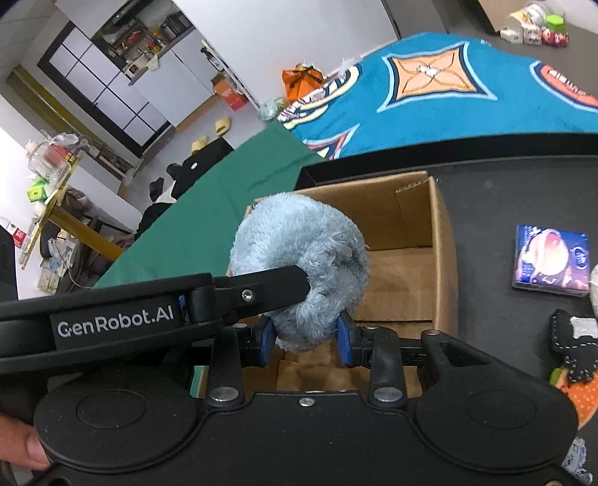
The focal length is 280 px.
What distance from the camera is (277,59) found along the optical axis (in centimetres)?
119.3

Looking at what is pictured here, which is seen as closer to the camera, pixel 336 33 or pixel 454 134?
pixel 454 134

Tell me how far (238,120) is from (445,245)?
1886mm

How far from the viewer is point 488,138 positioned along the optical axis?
0.743 ft

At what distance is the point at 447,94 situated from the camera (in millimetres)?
330

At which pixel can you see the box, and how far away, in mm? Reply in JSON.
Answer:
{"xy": [415, 232], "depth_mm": 221}

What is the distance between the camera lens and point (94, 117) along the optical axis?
2196mm

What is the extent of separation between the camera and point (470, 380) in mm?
56

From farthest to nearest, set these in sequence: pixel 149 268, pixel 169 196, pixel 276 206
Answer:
1. pixel 169 196
2. pixel 149 268
3. pixel 276 206

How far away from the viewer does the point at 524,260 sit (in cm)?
17.2

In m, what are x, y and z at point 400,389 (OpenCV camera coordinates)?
(0.023, 0.035, 0.058)

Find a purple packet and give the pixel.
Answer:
(551,260)

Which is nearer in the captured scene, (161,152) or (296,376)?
(296,376)

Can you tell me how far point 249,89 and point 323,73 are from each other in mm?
402

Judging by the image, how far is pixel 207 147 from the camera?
4.028 feet

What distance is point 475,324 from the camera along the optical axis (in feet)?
0.628

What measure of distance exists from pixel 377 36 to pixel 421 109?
4.401ft

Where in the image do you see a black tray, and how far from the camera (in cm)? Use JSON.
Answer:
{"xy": [497, 191], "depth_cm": 22.8}

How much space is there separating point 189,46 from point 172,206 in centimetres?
215.9

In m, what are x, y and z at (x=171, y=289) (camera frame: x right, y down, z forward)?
(-0.037, 0.012, 0.069)

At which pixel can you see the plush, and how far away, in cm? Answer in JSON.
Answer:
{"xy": [299, 254], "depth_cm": 12.0}
